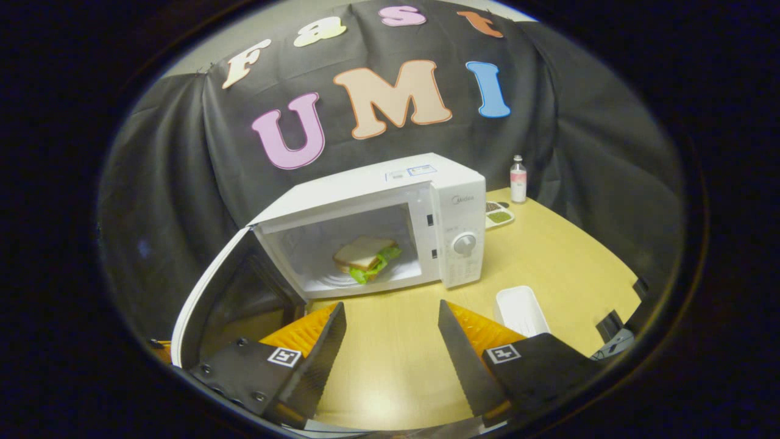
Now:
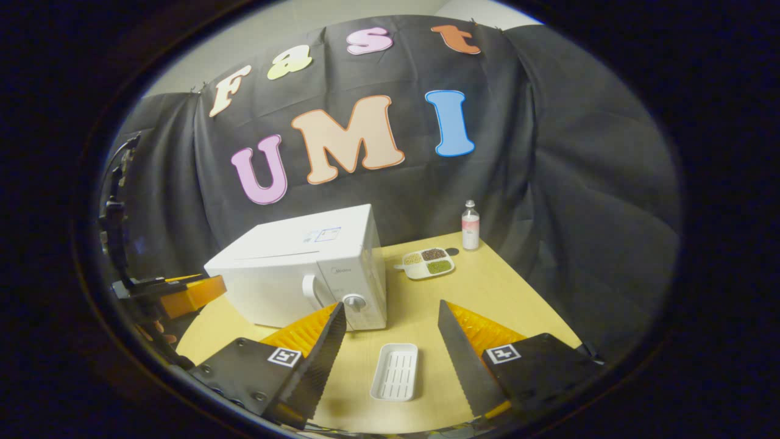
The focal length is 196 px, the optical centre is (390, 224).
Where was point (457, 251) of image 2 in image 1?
[507, 204]
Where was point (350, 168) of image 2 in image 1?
[399, 123]
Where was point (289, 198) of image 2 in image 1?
[325, 159]
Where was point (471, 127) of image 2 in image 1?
[506, 95]
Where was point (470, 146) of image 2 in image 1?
[507, 110]
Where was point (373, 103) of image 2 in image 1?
[419, 65]
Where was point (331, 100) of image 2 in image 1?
[373, 61]
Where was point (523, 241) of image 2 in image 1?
[553, 201]
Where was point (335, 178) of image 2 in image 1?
[383, 132]
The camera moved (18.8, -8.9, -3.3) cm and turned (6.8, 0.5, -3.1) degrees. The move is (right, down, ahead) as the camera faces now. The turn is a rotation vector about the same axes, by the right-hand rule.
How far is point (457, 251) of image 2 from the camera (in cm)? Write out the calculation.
Match in image 1: (507, 204)
Lens distortion: too large to triangulate
Estimated depth ≈ 65.5 cm
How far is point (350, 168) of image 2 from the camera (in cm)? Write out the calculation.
Match in image 1: (399, 123)
Lens distortion: too large to triangulate
Estimated depth ≈ 67.1 cm
